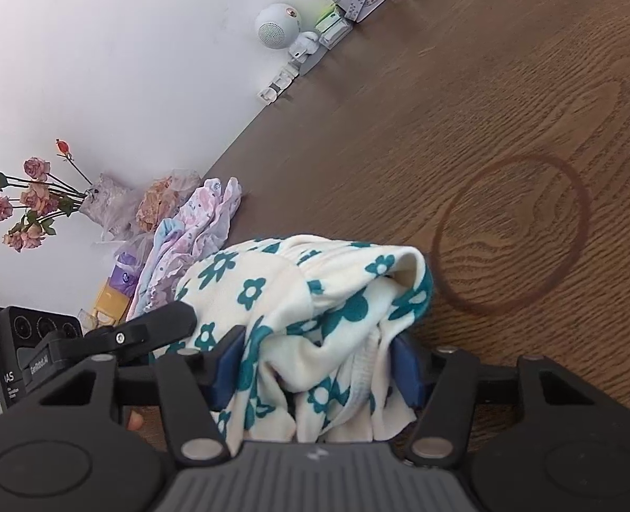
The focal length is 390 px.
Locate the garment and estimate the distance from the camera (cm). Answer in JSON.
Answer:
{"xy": [309, 299], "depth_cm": 11.5}

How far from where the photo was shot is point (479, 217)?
16.5cm

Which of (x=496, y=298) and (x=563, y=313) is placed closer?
(x=563, y=313)

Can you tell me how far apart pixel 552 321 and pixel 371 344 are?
0.063 meters

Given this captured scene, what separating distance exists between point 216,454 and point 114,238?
3.327 feet

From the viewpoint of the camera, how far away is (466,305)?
0.147 m

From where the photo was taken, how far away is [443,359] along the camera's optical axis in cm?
8.7

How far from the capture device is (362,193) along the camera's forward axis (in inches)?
10.27

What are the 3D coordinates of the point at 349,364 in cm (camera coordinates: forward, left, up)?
(11.5, -1.0, -3.3)

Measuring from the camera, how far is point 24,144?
0.917 m

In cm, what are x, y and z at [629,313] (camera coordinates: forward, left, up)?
(9.1, -9.6, -1.9)

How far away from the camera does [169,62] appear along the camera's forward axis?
2.327 ft

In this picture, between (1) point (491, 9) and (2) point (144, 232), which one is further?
(2) point (144, 232)

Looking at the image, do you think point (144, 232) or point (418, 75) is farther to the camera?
point (144, 232)

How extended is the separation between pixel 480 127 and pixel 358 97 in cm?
19.6

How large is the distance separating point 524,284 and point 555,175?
50 millimetres

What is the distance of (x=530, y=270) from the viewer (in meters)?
0.131

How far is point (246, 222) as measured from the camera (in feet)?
1.434
